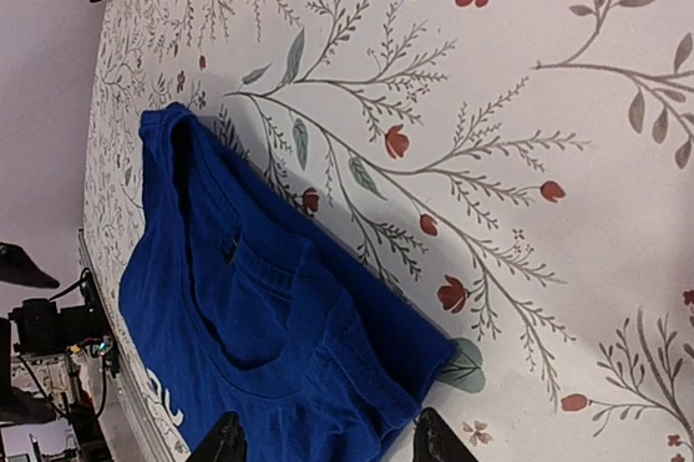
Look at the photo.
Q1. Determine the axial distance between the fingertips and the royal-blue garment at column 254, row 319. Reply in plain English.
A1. The approach-axis offset between the TCP and the royal-blue garment is 8.1 cm.

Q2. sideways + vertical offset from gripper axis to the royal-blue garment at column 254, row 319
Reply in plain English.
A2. Aligning the claw with the royal-blue garment at column 254, row 319 in gripper coordinates takes 3.0 cm left and 3.2 cm down.

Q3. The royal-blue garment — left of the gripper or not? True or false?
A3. true

